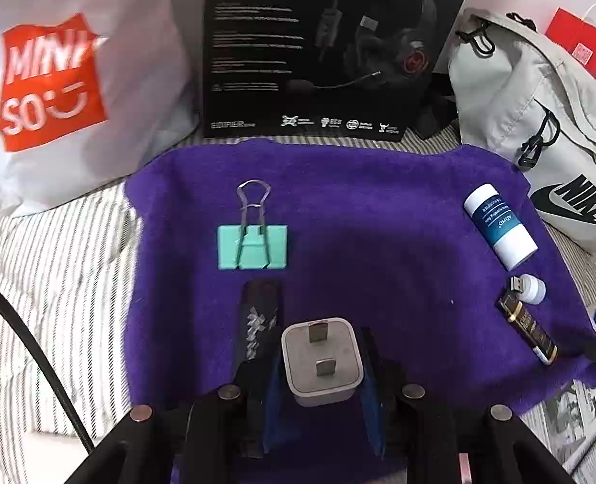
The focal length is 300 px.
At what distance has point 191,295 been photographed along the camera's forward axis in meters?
0.165

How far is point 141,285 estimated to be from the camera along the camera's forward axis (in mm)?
135

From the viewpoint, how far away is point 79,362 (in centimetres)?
13.4

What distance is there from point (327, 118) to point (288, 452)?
268 mm

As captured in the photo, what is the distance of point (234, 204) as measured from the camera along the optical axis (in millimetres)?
205

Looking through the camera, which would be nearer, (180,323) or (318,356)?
(318,356)

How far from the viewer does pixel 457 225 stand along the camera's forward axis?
232 millimetres

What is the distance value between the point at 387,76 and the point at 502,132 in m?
0.132

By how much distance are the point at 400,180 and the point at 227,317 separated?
17.3 centimetres

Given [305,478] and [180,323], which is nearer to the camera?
[305,478]

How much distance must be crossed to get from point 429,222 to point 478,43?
22.3 cm

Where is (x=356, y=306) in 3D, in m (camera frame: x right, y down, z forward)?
(0.036, 0.040, 0.177)

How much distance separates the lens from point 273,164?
207mm

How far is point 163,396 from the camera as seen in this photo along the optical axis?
0.111m

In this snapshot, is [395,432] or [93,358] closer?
[395,432]

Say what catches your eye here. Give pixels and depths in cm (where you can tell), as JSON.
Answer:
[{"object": "black cable", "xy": [13, 322]}, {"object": "black headset box", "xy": [333, 33], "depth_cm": 19.1}, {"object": "teal binder clip", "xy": [251, 240], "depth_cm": 17.6}, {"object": "small white USB light", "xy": [530, 289], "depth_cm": 18.1}, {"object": "white Miniso bag", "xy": [60, 82]}, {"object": "purple towel", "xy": [371, 225], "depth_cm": 21.6}]

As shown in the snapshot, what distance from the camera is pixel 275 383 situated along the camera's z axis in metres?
0.092

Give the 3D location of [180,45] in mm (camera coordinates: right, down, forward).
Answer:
(-90, -148, 172)
